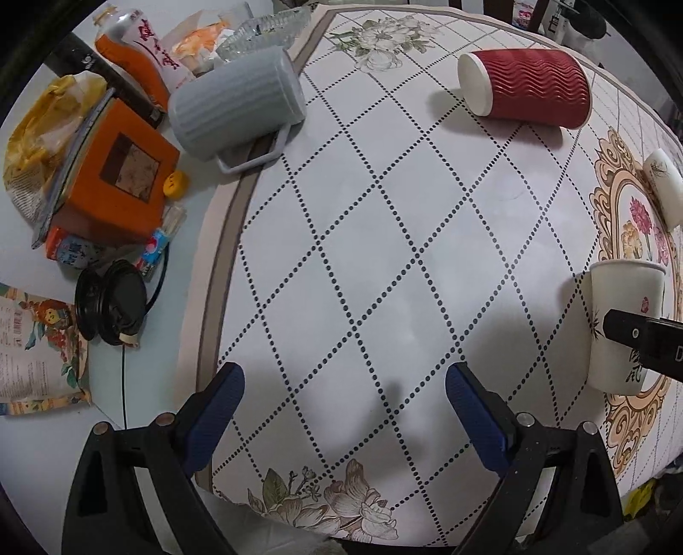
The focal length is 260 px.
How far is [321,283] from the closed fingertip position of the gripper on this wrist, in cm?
6.1

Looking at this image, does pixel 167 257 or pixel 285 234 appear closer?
pixel 285 234

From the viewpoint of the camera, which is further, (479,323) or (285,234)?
(285,234)

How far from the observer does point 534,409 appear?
0.444 feet

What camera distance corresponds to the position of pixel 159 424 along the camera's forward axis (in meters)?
0.061

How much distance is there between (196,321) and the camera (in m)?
0.189

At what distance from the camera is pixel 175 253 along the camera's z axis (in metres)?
0.210

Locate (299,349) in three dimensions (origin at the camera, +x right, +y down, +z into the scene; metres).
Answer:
(-0.030, 0.040, 0.171)

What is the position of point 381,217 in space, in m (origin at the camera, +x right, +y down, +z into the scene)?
(0.027, -0.050, 0.176)

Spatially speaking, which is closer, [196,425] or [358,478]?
[196,425]

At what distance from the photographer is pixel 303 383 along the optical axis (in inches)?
6.58

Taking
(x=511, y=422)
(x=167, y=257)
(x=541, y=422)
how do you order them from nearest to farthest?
(x=511, y=422) → (x=541, y=422) → (x=167, y=257)

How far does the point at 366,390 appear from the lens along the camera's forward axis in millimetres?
159

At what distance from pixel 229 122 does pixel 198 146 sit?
0.113ft

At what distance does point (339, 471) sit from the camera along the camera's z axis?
0.500 ft

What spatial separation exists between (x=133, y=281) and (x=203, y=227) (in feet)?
0.335

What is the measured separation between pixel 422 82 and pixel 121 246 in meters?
0.358

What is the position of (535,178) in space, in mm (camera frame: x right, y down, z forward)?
(159, -92, 160)

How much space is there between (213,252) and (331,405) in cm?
15.0

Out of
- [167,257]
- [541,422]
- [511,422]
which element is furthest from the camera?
[167,257]

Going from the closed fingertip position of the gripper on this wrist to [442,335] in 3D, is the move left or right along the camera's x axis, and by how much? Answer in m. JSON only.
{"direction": "right", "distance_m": 0.064}

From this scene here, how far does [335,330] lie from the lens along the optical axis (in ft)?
0.555

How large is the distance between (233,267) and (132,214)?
0.127 meters

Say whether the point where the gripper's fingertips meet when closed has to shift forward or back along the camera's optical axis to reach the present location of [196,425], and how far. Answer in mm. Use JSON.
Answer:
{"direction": "back", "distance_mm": 65}

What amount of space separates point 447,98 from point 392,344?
22.6 cm

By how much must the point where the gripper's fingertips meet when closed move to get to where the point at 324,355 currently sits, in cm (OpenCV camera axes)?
(-1.2, 0.9, 3.7)

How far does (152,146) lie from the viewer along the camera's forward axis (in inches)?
7.36
